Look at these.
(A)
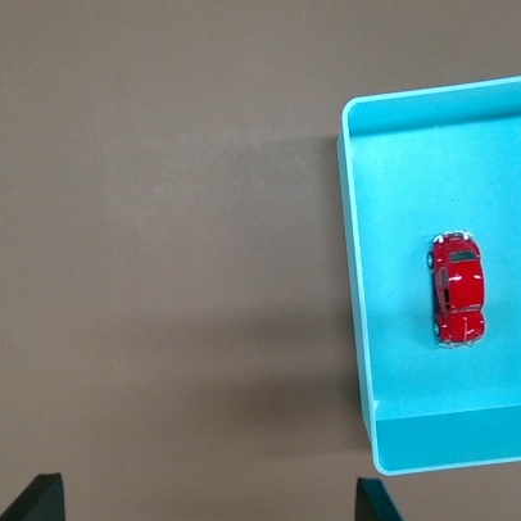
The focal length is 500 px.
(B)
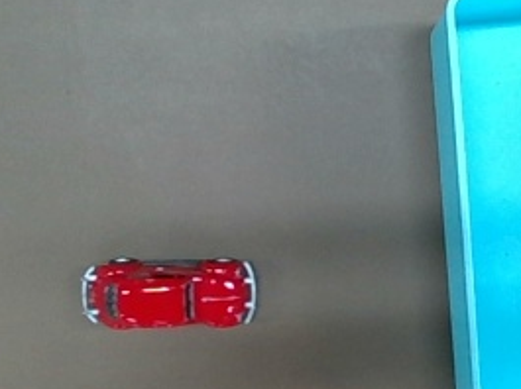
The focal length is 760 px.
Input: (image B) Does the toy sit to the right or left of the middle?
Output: left
